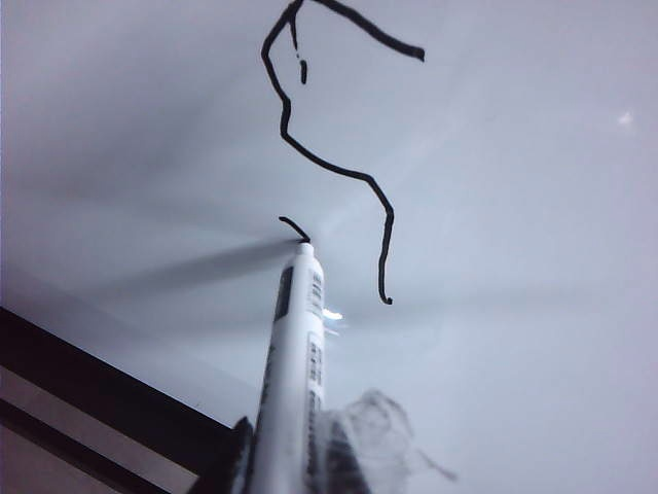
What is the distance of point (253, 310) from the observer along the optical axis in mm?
236

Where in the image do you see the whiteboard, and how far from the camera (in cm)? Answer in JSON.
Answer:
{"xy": [535, 310], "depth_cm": 16.5}

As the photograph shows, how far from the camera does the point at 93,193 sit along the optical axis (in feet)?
0.733

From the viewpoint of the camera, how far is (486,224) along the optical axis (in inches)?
5.91

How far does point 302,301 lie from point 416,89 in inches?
2.70

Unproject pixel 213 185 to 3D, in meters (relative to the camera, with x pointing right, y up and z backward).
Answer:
(-0.049, 0.024, -0.188)

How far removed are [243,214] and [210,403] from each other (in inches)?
7.75

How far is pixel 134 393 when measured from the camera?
14.12 inches

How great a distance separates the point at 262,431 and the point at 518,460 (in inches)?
7.18

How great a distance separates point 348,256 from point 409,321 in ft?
0.128

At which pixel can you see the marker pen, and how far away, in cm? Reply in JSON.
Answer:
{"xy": [293, 351], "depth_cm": 11.6}

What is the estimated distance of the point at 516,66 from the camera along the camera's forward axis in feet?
0.386

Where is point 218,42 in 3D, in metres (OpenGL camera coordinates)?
(-0.036, 0.063, -0.146)

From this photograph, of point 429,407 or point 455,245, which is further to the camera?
point 429,407

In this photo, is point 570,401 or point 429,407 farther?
point 429,407

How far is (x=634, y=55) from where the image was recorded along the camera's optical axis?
106 millimetres

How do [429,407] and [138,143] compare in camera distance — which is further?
[429,407]

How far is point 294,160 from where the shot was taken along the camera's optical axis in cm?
16.4

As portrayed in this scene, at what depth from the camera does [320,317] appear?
0.137 m
